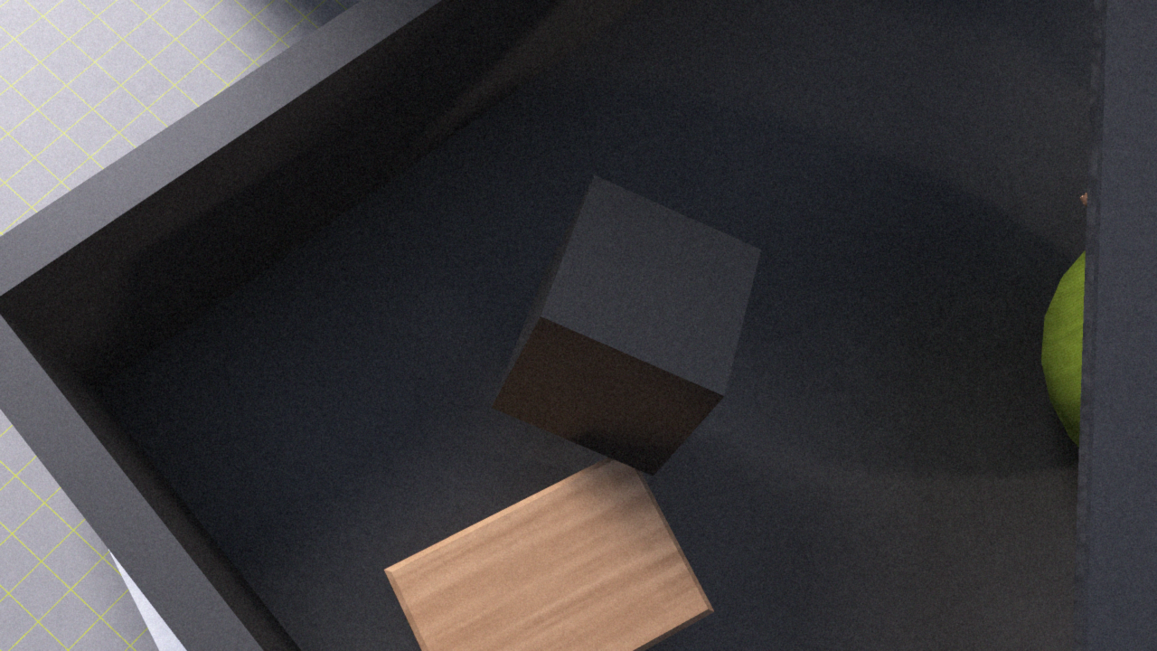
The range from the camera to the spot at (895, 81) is 0.333 m.
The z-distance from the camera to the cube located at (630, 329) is 0.220 m.
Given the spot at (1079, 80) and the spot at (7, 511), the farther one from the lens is the spot at (1079, 80).
